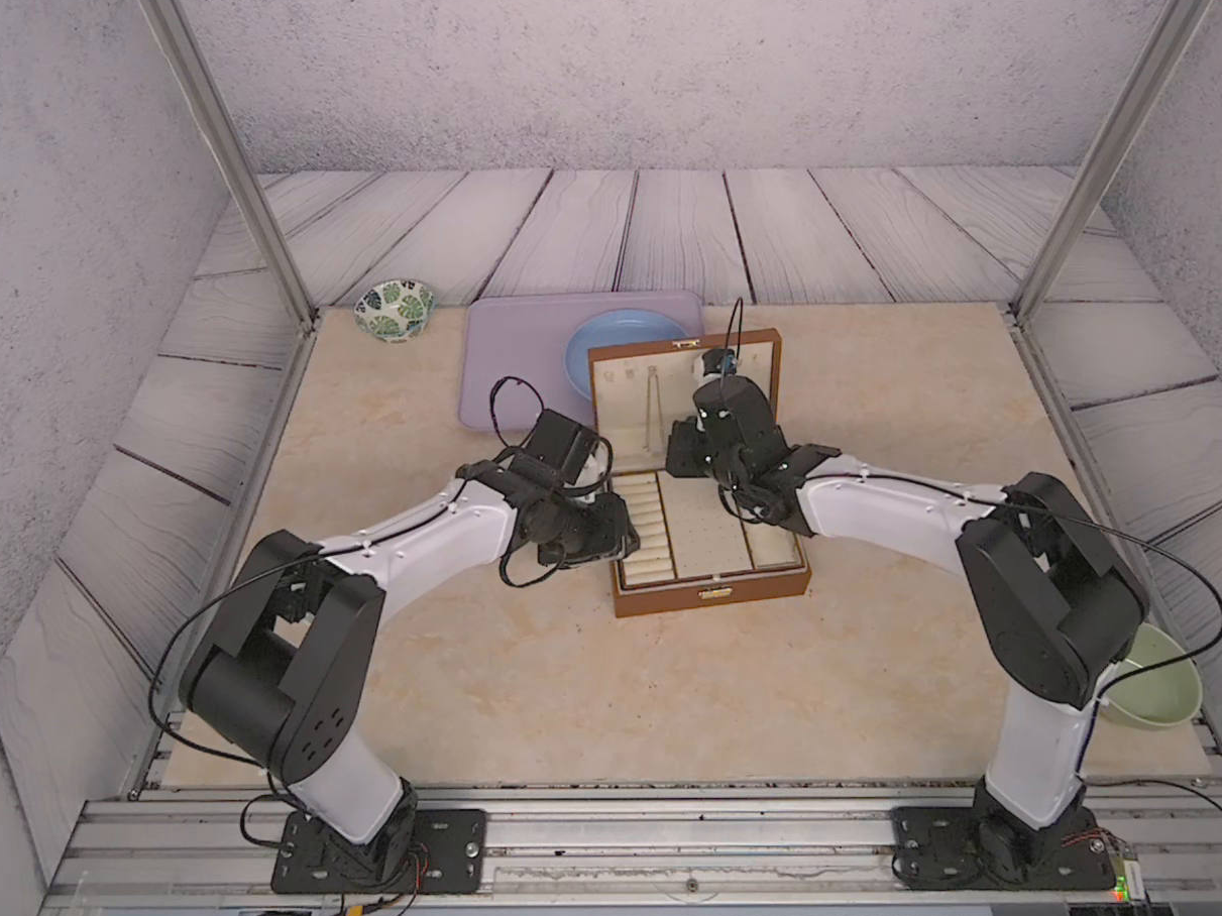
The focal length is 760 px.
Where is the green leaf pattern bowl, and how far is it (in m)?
(399, 309), 1.219 m
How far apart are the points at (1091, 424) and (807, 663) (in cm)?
58.7
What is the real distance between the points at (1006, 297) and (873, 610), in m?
0.63
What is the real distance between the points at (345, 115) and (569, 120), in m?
0.30
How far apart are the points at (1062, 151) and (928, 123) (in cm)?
20.2
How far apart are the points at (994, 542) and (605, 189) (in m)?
0.75
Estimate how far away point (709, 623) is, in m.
0.89
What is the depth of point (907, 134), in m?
1.04
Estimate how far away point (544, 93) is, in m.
1.00
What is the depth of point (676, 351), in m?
0.89
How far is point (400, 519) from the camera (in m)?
0.56
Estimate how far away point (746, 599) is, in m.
0.89
